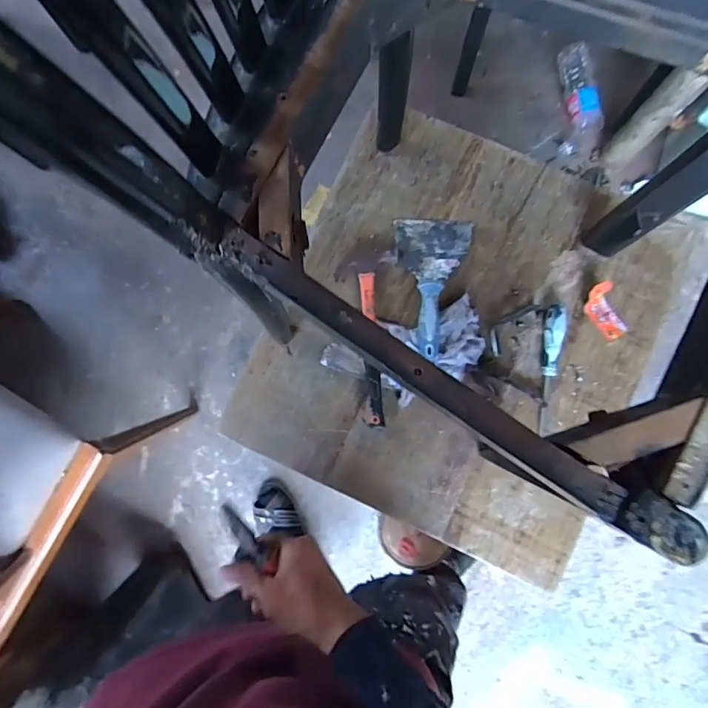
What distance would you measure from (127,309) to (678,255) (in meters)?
1.201

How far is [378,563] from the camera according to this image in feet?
3.859

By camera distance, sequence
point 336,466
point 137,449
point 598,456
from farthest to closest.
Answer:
point 137,449 > point 336,466 > point 598,456

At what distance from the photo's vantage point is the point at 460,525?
0.717 metres

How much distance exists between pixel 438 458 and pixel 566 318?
0.281 metres

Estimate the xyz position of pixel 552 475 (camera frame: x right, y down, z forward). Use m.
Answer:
(0.128, 0.078, 0.315)

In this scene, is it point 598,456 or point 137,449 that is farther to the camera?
point 137,449

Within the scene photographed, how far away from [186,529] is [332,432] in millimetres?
676

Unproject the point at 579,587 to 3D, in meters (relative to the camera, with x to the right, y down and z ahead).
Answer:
(0.584, 0.605, 1.267)

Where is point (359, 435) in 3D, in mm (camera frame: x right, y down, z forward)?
(8, 122, 738)

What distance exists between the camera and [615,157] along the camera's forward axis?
1.237 meters

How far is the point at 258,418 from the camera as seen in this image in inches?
29.32

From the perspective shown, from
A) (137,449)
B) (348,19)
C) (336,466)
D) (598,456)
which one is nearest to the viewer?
(598,456)

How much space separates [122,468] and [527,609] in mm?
1101

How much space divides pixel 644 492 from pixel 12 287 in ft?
4.903

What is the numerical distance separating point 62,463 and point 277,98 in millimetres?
743

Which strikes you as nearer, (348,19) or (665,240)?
(348,19)

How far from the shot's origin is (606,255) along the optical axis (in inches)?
29.44

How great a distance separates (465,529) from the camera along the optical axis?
0.718 m

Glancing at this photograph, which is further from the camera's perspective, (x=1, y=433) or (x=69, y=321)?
(x=69, y=321)

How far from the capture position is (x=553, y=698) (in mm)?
1270

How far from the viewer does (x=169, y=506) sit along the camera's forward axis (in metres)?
1.213

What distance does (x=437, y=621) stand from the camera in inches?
26.23
